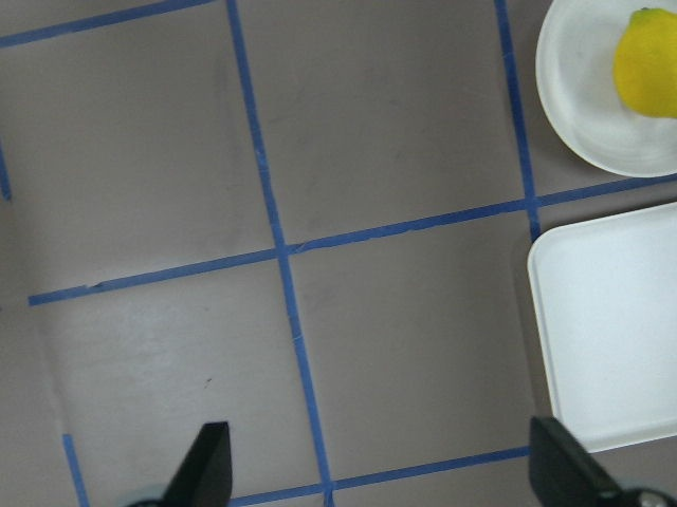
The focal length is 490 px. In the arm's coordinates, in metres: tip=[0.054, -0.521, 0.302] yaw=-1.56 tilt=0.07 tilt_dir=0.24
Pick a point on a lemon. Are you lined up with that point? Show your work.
Lemon: pixel (647, 63)
Where the gripper would land: (359, 299)
Gap right in the picture: about 0.229 m
Gap up in the picture: about 0.193 m
Picture right, in the arm's axes = (cos(yaw), sin(yaw)) = (cos(-1.56), sin(-1.56)) = (0.011, -1.000)
Picture up, in the arm's axes = (-sin(yaw), cos(yaw)) = (1.000, 0.011)
Move = gap right * picture right + gap up * picture up = 0.229 * (0.011, -1.000) + 0.193 * (1.000, 0.011) = (0.196, -0.227) m
New position = tip + move = (0.054, -0.521) + (0.196, -0.227) = (0.250, -0.748) m
Length of the move = sqrt(0.196^2 + (-0.227)^2) = 0.300 m
Lined up (within 0.02 m)? 0.300 >= 0.02, so no
